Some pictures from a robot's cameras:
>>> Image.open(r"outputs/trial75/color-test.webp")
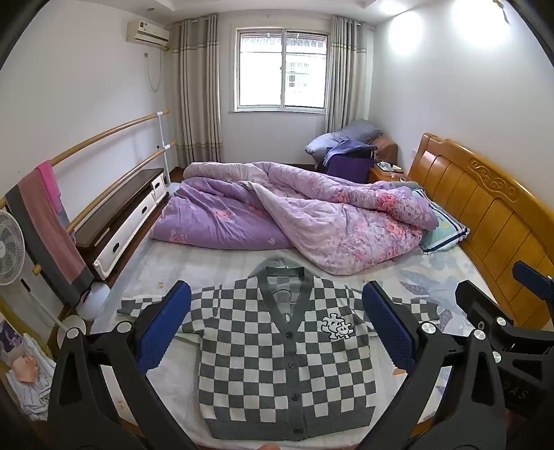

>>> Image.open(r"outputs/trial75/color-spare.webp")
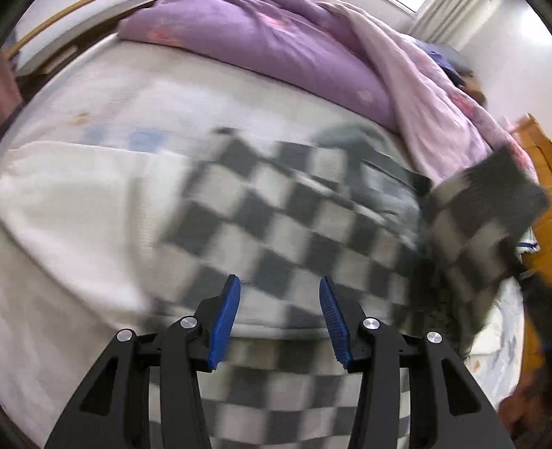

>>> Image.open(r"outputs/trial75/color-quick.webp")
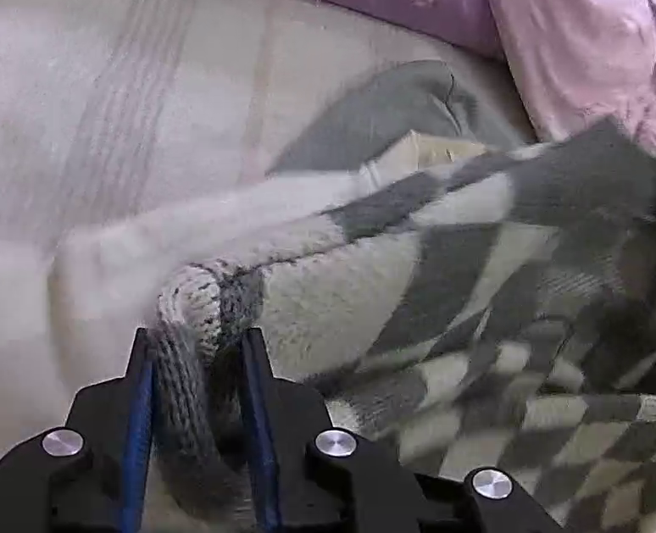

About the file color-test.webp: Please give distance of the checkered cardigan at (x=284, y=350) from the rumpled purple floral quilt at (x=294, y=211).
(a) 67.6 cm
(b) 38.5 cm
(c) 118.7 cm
(a)
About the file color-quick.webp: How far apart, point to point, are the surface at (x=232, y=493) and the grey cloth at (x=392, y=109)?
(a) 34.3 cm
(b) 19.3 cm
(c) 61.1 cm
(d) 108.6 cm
(a)
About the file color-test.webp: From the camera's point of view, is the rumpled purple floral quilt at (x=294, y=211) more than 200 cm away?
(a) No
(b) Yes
(a)
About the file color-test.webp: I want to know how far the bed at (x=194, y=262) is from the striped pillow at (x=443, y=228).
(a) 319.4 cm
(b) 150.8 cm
(b)
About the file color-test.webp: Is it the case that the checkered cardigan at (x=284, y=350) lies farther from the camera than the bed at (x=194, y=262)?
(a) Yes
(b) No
(b)
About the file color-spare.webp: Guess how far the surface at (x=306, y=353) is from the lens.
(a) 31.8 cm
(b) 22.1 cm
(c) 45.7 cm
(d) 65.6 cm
(b)
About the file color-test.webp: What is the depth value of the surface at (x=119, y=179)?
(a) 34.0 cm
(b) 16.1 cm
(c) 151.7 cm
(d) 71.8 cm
(c)
